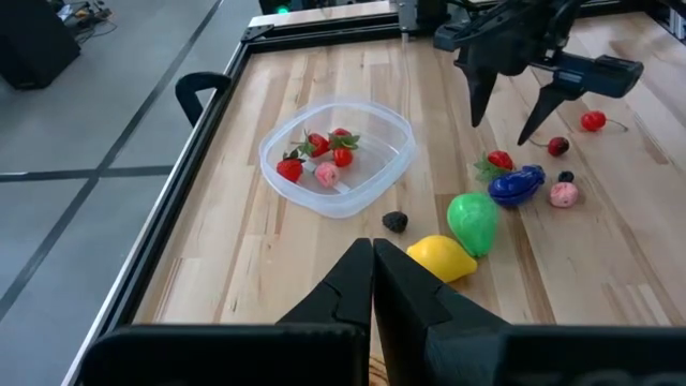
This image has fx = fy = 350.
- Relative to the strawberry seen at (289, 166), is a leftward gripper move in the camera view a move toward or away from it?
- Toward
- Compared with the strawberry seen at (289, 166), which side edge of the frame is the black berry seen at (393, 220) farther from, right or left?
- Left
